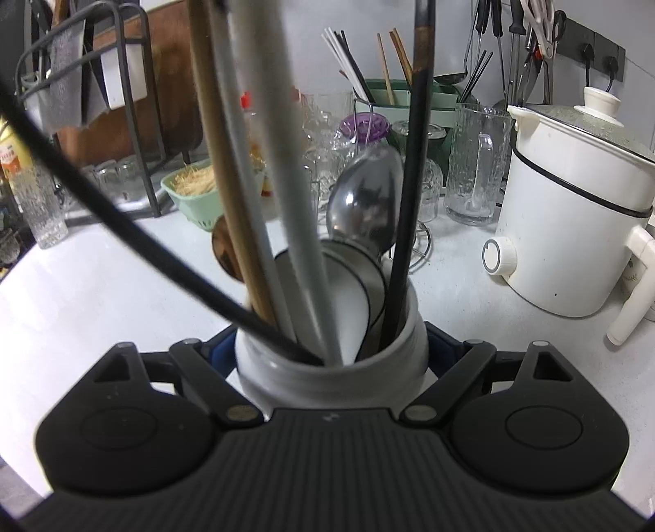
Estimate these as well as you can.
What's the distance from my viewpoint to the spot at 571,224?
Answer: 196 millimetres
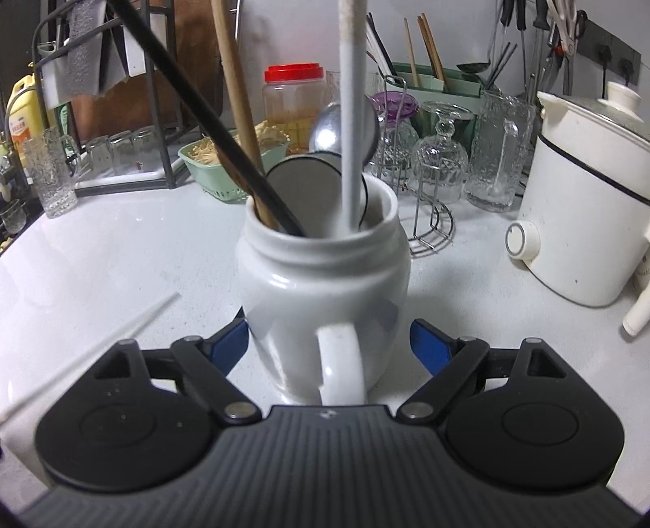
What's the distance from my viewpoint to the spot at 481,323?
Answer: 225 millimetres
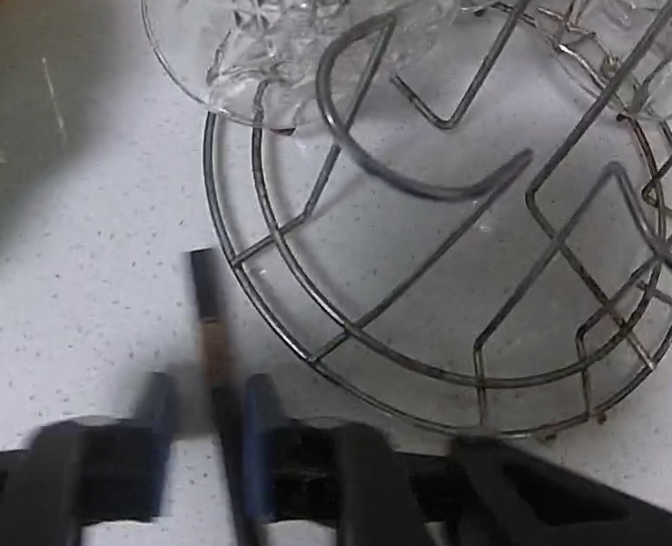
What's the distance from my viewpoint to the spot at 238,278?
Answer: 184 millimetres
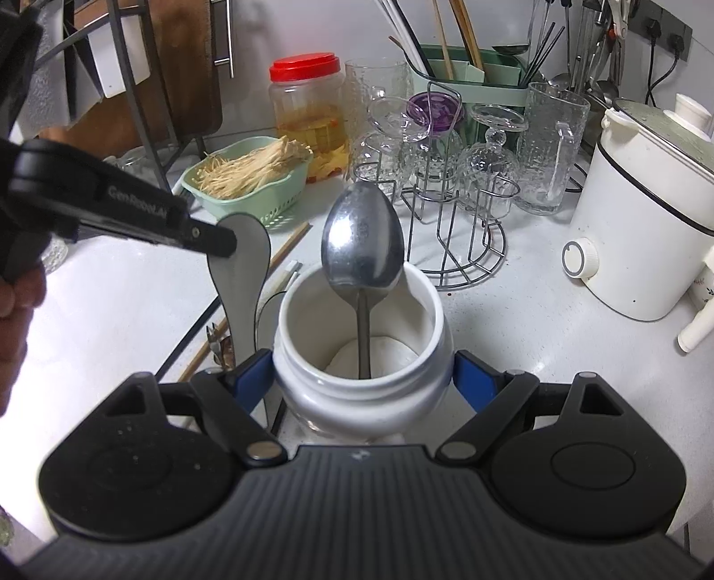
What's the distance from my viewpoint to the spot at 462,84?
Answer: 324 millimetres
